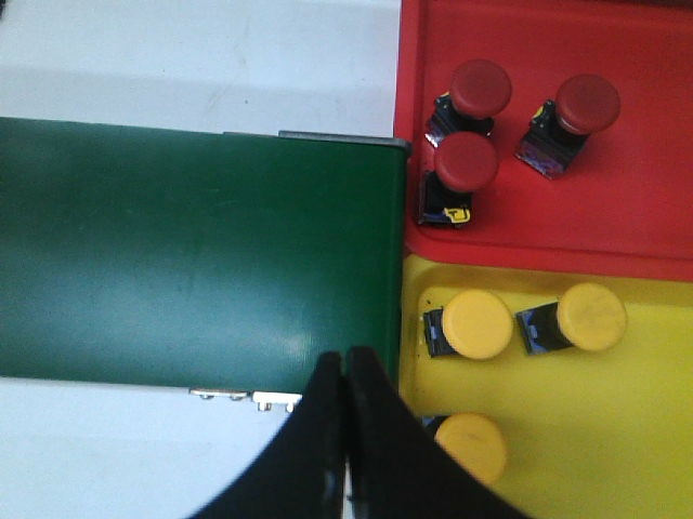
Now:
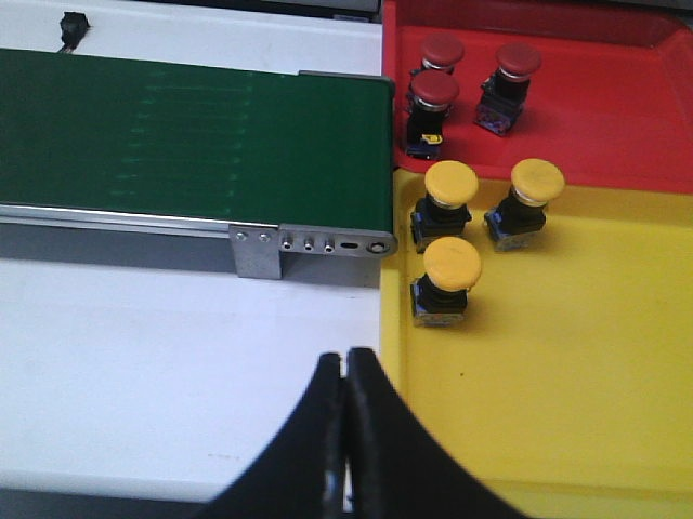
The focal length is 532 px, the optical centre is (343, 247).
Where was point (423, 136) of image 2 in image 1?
[446, 211]
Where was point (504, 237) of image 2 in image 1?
[538, 349]
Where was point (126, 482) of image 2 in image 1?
out of view
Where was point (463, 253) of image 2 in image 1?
[485, 445]
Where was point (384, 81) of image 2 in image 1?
[396, 146]
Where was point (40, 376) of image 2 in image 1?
out of view
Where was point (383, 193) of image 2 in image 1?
[387, 338]
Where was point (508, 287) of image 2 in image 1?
[536, 407]
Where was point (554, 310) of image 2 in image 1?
[589, 440]
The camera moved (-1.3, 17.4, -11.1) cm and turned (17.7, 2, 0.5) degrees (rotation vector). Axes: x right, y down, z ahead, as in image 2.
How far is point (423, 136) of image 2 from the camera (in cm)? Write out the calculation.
Same point in image 1: (446, 211)
Lens distortion: small
Corrected for the turn = (446, 211) rotated by (-17.7, -2, -0.5) degrees = (430, 377)
Shift in y = 377 - 136 = 241 px
Pixels from centre = 377 - 247 = 130 px
Depth = (focal length · move down - pixels from centre · move ahead) / shift = (532 · 17.4 - 130 · (-11.1)) / 241 = (9256.8 - (-1443)) / 241 = 10699.8 / 241 = 44.4 cm
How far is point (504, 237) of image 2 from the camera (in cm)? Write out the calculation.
Same point in image 1: (538, 349)
Lens distortion: small
Corrected for the turn = (538, 349) rotated by (-17.7, -2, -0.5) degrees = (540, 532)
Shift in y = 532 - 237 = 295 px
Pixels from centre = 532 - 247 = 285 px
Depth = (focal length · move down - pixels from centre · move ahead) / shift = (532 · 17.4 - 285 · (-11.1)) / 295 = (9256.8 - (-3163.5)) / 295 = 12420.3 / 295 = 42.1 cm
